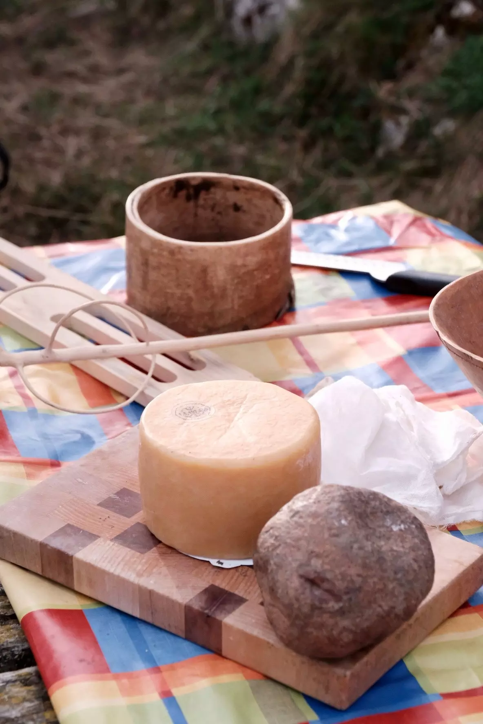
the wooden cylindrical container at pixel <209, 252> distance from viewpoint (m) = 1.22
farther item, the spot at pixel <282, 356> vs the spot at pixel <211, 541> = spot at pixel <282, 356>
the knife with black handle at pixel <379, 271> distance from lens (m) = 1.40
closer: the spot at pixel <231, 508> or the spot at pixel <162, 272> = spot at pixel <231, 508>
